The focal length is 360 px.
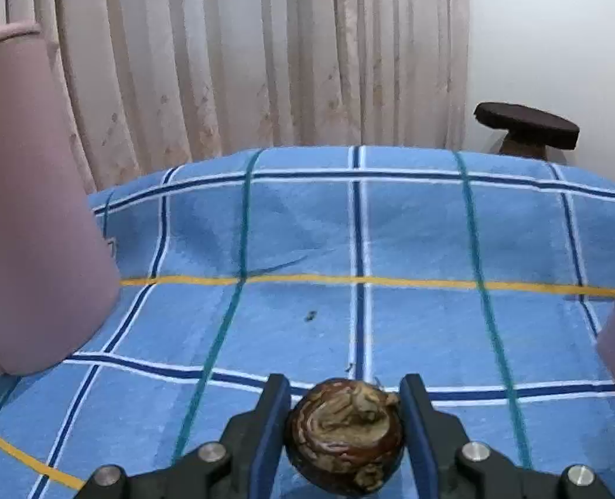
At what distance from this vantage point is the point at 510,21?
1681 mm

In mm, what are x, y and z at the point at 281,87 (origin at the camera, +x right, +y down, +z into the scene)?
(-94, -532, 1089)

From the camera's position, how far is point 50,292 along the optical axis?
0.184m

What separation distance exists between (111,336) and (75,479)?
10.5 cm

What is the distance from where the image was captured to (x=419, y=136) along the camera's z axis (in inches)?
73.57

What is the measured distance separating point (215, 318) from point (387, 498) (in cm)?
14.2

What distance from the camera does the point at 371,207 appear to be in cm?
23.8

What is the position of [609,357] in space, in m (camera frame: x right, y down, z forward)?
(0.176, 0.058, 0.147)

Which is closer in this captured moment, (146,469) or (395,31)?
(146,469)

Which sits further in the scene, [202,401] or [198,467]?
[202,401]

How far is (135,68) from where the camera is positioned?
729mm

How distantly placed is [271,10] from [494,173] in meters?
1.030

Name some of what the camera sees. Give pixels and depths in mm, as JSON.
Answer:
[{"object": "checked blue bench cloth", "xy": [413, 245], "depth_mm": 228}]

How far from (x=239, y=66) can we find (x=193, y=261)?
90.7cm

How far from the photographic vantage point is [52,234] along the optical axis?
183 millimetres

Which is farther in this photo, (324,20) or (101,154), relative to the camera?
(324,20)

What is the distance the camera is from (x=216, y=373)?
175 mm

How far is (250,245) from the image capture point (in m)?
0.247
